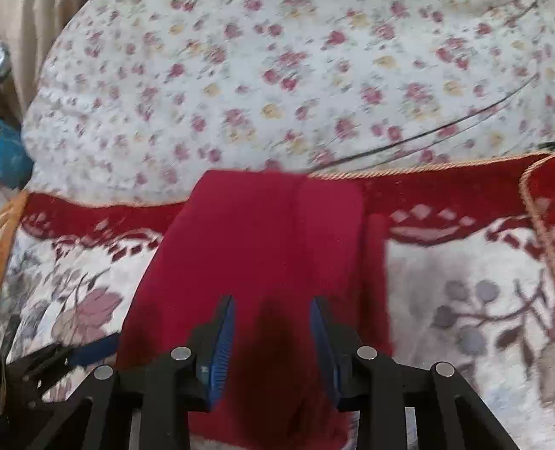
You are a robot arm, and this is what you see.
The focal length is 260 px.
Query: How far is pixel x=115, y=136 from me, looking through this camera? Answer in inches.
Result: 17.0 in
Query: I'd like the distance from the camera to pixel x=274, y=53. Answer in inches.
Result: 12.6 in
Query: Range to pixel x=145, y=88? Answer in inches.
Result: 15.0 in
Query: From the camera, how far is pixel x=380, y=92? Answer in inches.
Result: 11.5 in
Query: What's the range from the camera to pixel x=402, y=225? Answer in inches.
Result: 10.0 in
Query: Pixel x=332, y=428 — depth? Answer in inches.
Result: 4.7 in
